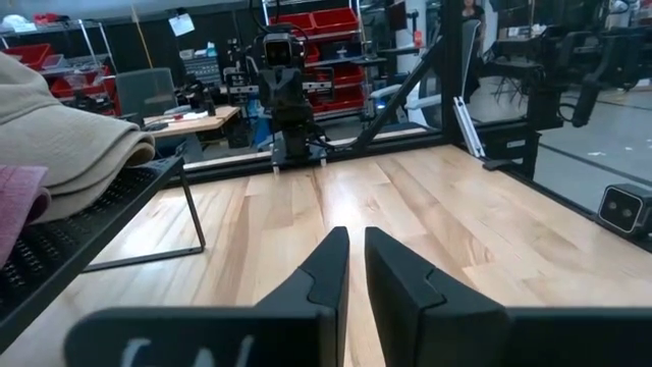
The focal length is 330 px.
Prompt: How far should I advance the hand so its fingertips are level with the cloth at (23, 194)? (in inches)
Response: 3.9 in.

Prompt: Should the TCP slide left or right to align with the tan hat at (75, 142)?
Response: Left.

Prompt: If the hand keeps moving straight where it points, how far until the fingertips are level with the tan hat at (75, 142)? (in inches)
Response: 7.6 in.

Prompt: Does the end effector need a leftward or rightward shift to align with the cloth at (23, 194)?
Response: Left.

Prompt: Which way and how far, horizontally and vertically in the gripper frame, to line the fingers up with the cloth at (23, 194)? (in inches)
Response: Left: 8.1 in / down: 0.8 in.

